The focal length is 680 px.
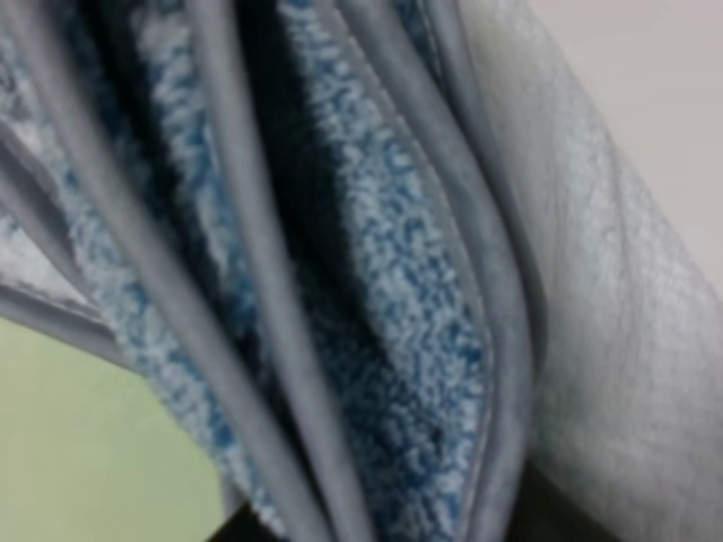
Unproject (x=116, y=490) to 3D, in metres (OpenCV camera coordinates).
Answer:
(-0.078, 0.067, 0.216)

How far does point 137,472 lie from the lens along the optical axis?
21.7 centimetres

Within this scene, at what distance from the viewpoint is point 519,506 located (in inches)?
3.35

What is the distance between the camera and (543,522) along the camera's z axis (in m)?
0.082

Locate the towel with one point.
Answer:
(373,317)

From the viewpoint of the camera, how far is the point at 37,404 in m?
0.220

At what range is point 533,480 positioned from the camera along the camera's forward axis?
92 mm

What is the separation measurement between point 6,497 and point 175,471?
0.054 meters

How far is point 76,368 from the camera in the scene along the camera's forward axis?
22.2 centimetres

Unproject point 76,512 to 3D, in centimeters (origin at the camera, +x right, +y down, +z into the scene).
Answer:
(-9.0, 7.3, 21.5)

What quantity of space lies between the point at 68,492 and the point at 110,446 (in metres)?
0.019

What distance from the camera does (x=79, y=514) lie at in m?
0.215

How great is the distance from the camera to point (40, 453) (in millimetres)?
218
